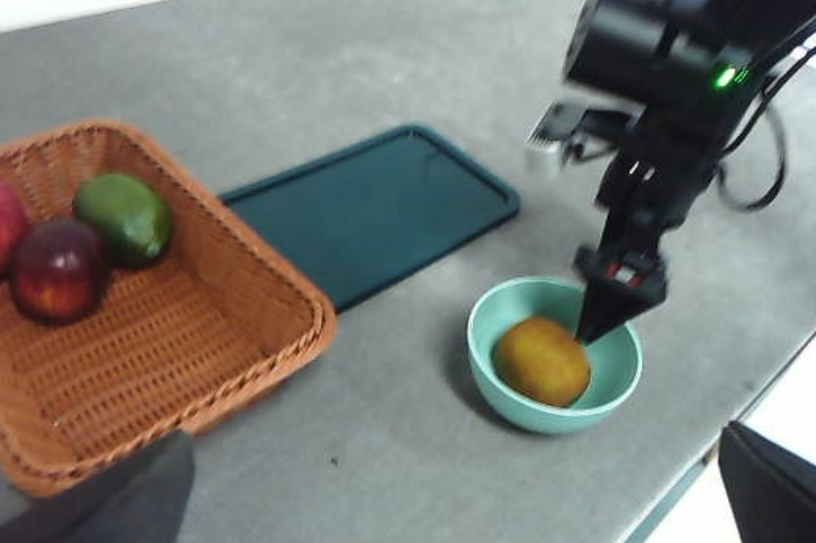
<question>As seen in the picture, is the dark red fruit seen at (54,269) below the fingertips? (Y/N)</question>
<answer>N</answer>
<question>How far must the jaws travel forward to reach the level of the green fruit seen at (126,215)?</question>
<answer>0.373 m</answer>
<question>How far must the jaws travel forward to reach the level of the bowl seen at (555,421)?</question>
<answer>0.294 m</answer>
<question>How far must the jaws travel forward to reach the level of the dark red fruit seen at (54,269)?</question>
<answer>0.317 m</answer>
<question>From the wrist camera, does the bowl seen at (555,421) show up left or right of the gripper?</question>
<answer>right</answer>
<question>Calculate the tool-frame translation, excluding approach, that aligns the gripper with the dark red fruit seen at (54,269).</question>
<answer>0.256 m left / 0.084 m down</answer>
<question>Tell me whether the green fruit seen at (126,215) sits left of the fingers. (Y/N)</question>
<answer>Y</answer>
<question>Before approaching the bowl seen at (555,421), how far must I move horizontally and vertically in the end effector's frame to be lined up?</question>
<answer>0.061 m right / 0.180 m down</answer>
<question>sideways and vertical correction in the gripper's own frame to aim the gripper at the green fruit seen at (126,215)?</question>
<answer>0.233 m left / 0.064 m down</answer>
